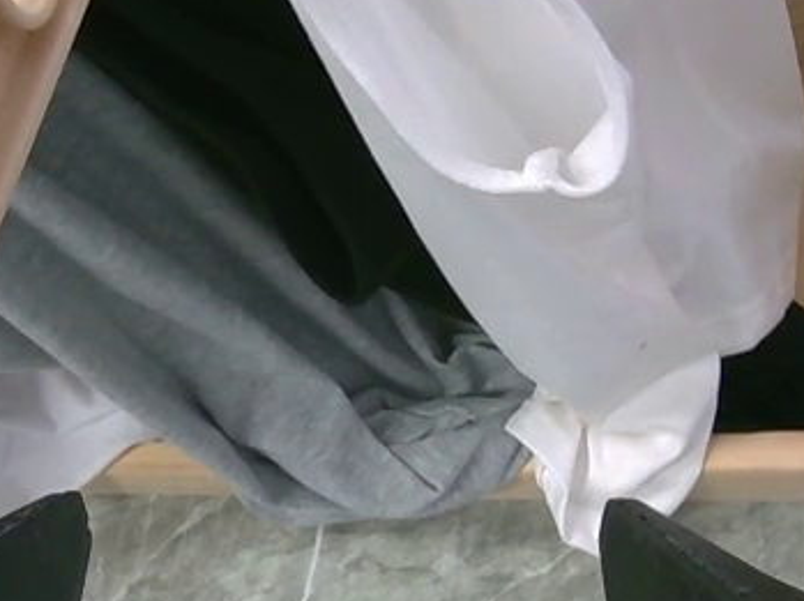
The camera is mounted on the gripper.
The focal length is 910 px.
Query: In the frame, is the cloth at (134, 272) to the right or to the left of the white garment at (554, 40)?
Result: left
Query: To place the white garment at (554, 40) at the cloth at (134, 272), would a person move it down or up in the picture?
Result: down
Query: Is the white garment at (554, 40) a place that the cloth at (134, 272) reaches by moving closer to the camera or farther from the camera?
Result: closer
